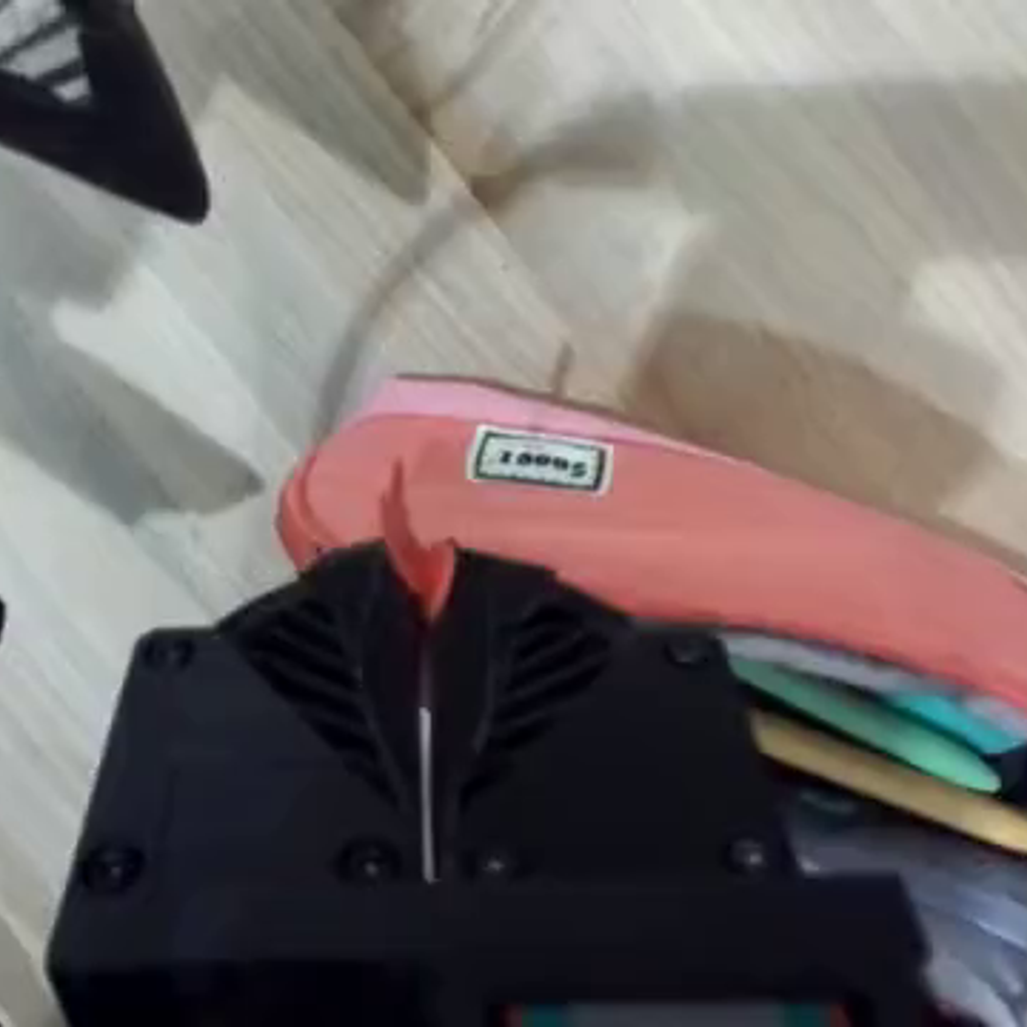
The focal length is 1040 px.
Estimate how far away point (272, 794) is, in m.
0.119
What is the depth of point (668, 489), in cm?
25.7
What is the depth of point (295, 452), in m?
0.327
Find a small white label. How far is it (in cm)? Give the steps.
Location: (526, 457)
Endpoints: (472, 452), (608, 466)
Span in pixels = sqrt((608 - 472)^2 + (466 - 452)^2) = 137 px
Actual span ≈ 3.5 cm
Depth = focal length * actual span / span in pixels = 1040 * 3.5 / 137 = 26.6 cm
